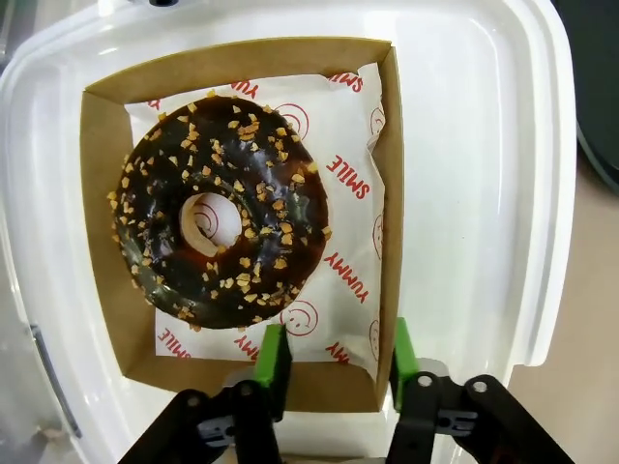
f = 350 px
Which lies at a shorter distance from the camera: the spot at (199, 166) or the spot at (46, 277)? Tell me briefly. The spot at (199, 166) is closest.
From where this photo was taken, how far away is the spot at (376, 103)? Tell me briefly. 5.1 inches, roughly.
nearer the camera? the spot at (341, 206) or the spot at (391, 112)
Tell me briefly. It's the spot at (391, 112).
In the actual world, the spot at (376, 103) is how far from the spot at (46, 277)? Tell me briefly. They're about 8.7 inches apart.
depth of the spot at (346, 52)
Tell me briefly. It's 4.5 inches away.
distance camera the spot at (457, 133)
Tell me briefly. It's about 5.3 inches away.
Estimate the true distance between the spot at (391, 112) and the spot at (341, 206). Tell me briefly. I'd say 1.8 inches.
